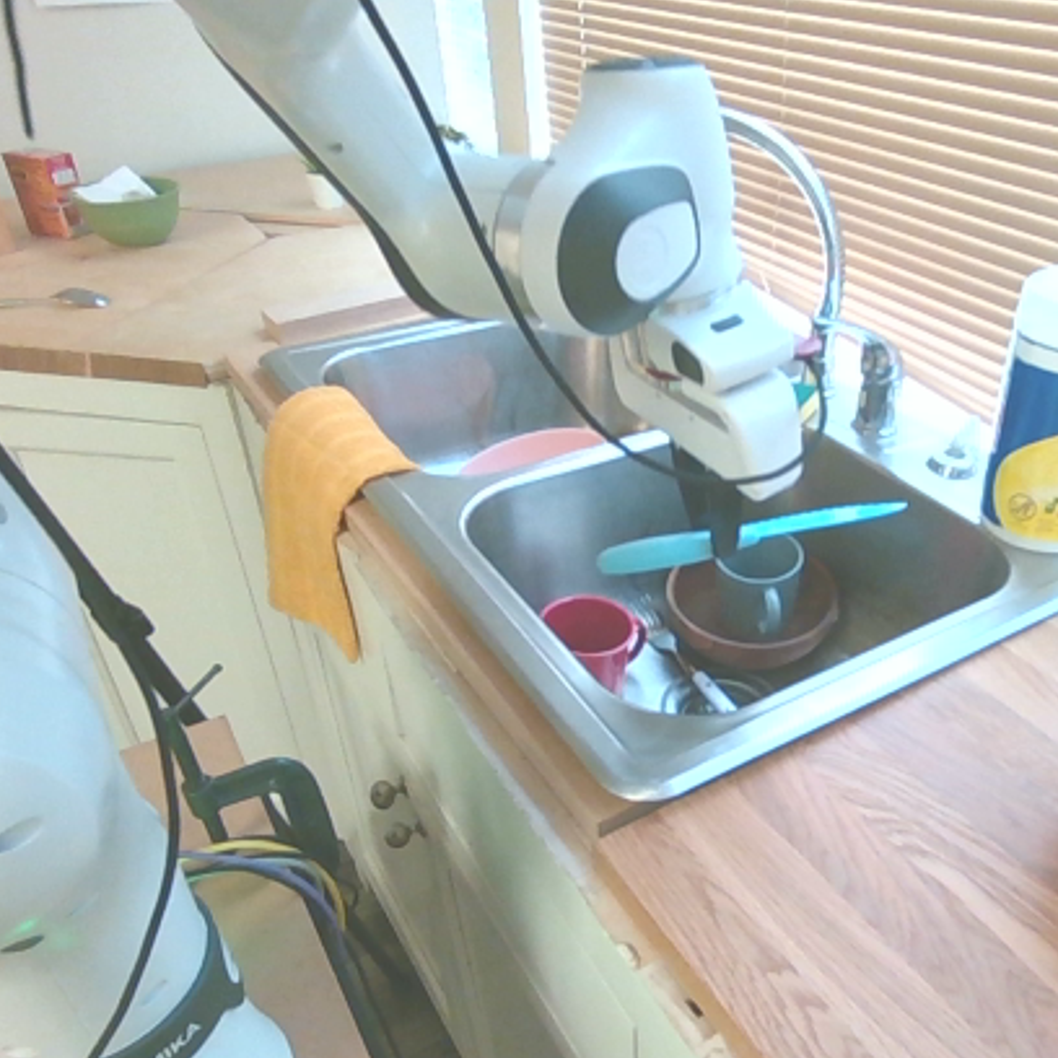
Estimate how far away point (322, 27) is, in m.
0.394
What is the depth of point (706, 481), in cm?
72.7
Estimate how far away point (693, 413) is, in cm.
68.2
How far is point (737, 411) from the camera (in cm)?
62.0
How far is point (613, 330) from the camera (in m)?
0.560
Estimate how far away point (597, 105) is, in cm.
54.8
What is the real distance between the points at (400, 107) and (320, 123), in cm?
5.6
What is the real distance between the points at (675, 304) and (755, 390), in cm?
7.1
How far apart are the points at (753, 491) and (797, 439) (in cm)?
4.2
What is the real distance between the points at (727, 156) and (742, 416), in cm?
14.8
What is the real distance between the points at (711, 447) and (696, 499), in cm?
9.2
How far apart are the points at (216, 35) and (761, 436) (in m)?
0.346
